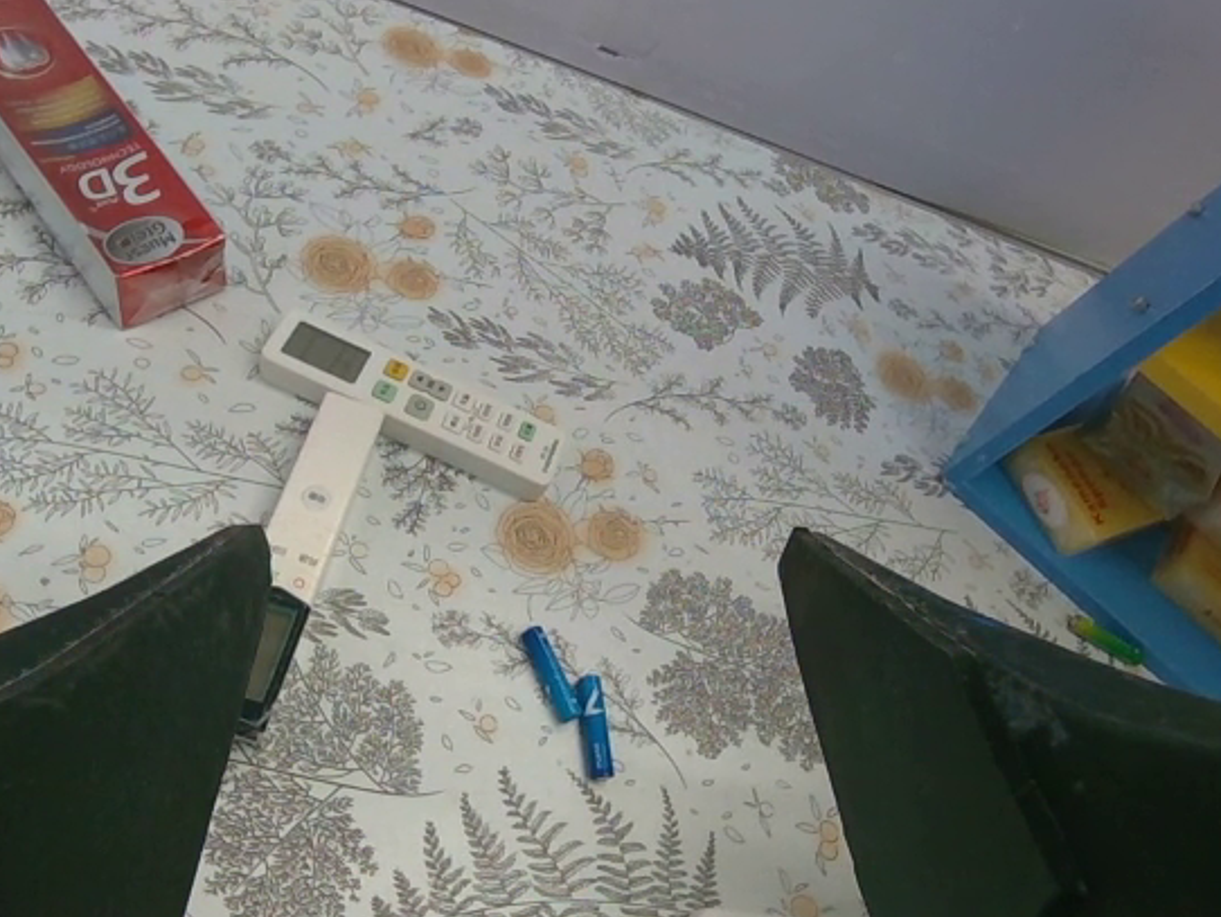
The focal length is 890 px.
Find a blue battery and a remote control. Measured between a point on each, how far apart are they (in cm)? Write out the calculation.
Blue battery: pixel (559, 695), depth ≈ 38.0 cm
Remote control: pixel (449, 420), depth ≈ 41.9 cm
Difference in the image plane ≈ 13.0 cm
Depth difference = 41.9 - 38.0 = 3.9 cm
Distance = √(difference in the image plane² + depth difference²) = √(13.0² + 3.9²) = 13.6 cm
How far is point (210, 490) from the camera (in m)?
0.39
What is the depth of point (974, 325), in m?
0.61
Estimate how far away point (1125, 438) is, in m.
0.51
